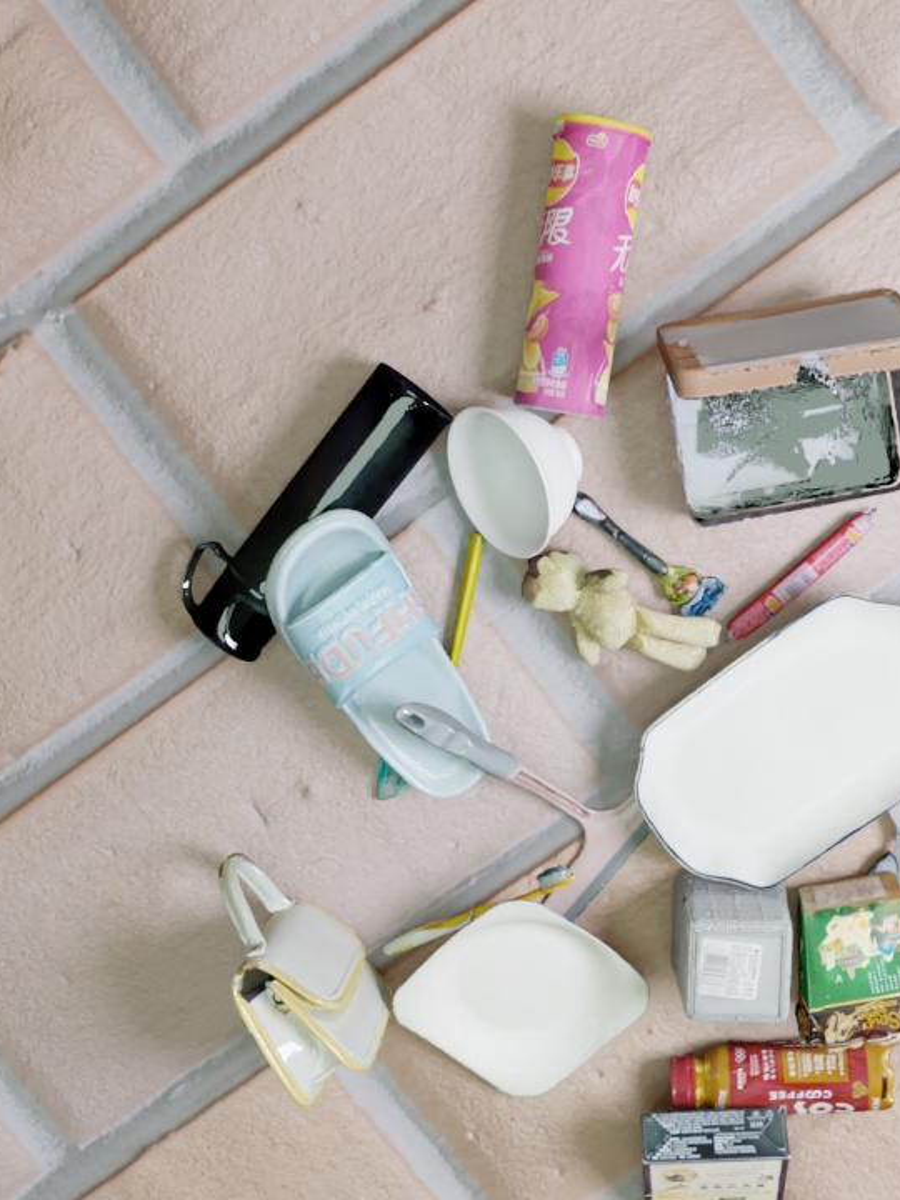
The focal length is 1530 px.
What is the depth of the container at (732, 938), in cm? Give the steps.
Edge pixels: (734, 883), (734, 1022)
Real size across the line of sight ≈ 10.7 cm
Size in the image = 1022 - 883 = 139 px
Distance from the camera = focal length * real size / size in the image = 1530 * 10.7 / 139 = 117.8 cm
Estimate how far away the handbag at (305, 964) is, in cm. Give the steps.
Edge pixels: (231, 854), (358, 1071)
Real size across the line of sight ≈ 18.9 cm
Size in the image = sqrt((358 - 231)^2 + (1071 - 854)^2) = 251 px
Distance from the camera = focal length * real size / size in the image = 1530 * 18.9 / 251 = 115.2 cm
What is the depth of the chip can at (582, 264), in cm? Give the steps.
Edge pixels: (605, 118), (553, 414)
Real size across the line of sight ≈ 22.1 cm
Size in the image = sqrt((605 - 553)^2 + (414 - 118)^2) = 301 px
Distance from the camera = focal length * real size / size in the image = 1530 * 22.1 / 301 = 112.3 cm
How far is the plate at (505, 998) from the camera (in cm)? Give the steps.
Edge pixels: (443, 942), (602, 1049)
Real size across the line of sight ≈ 15.1 cm
Size in the image = sqrt((602 - 443)^2 + (1049 - 942)^2) = 192 px
Distance from the camera = focal length * real size / size in the image = 1530 * 15.1 / 192 = 120.3 cm
